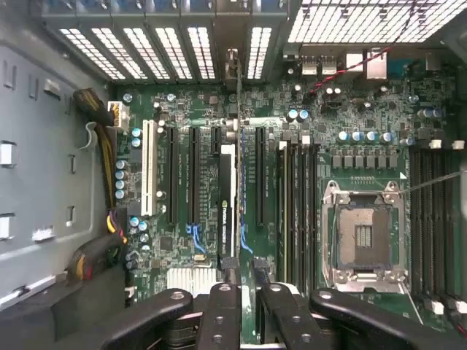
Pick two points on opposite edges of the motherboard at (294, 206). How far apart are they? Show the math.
True size: about 30.4 cm
Edge pixels: (128, 217), (455, 196)
Size in the image = sqrt((455 - 128)^2 + (217 - 196)^2) = 328 px
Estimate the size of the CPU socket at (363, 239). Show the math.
True size: about 8.8 cm
Edge pixels: (363, 191), (363, 290)
Size in the image = 290 - 191 = 99 px
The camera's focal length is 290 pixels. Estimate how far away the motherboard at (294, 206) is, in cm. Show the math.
Depth = focal length * true size / size in the image = 290 * 30.4 / 328 = 26.9 cm
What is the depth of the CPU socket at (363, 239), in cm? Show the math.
Depth = focal length * true size / size in the image = 290 * 8.8 / 99 = 25.8 cm
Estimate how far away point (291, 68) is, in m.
0.260
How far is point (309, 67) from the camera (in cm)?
25.6
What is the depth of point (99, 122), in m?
0.218
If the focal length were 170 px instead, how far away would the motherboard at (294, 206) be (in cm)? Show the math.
Depth = focal length * true size / size in the image = 170 * 30.4 / 328 = 15.8 cm
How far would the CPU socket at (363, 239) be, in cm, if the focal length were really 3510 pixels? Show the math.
Depth = focal length * true size / size in the image = 3510 * 8.8 / 99 = 312.0 cm
